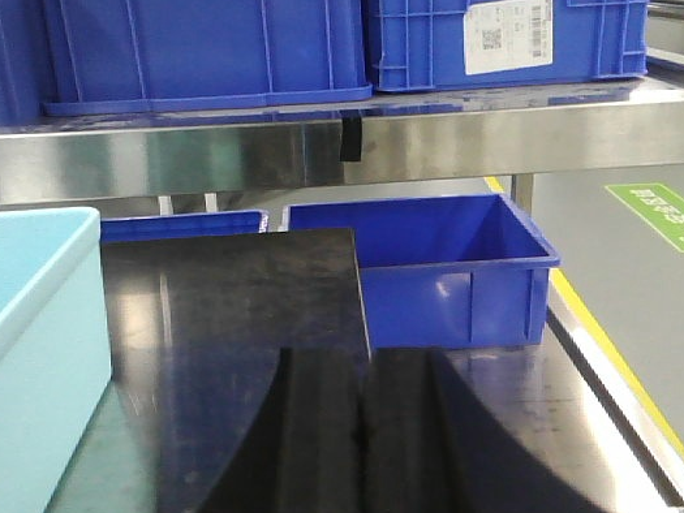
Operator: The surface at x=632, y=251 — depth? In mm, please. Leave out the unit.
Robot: 2378
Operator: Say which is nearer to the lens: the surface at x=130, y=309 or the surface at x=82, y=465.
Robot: surface at x=82, y=465
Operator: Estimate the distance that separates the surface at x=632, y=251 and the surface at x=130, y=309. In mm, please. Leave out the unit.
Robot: 2270
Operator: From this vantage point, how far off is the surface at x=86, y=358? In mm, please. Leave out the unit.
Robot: 344
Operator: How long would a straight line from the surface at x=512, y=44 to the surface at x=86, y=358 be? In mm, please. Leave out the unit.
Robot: 578
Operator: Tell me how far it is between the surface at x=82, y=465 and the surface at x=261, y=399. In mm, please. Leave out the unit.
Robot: 93
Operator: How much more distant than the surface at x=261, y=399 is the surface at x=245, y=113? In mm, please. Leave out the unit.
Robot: 287
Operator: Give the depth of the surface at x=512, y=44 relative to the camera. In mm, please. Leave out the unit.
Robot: 718
